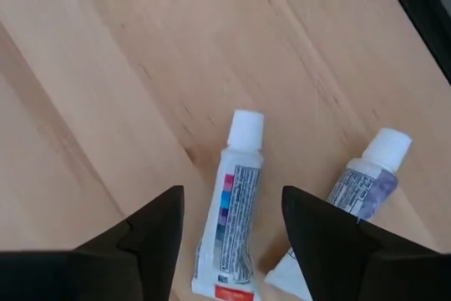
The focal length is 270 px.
Input: Seen from the wrist camera, is moving the small toothpaste tube at <367, 184> toward the white mini toothpaste tube at <223, 279> a move to the right or to the left?
Output: left
Input: Starting from the white mini toothpaste tube at <223, 279>, which way in the image do you go to reach the small toothpaste tube at <367, 184>: up or down?
Output: up
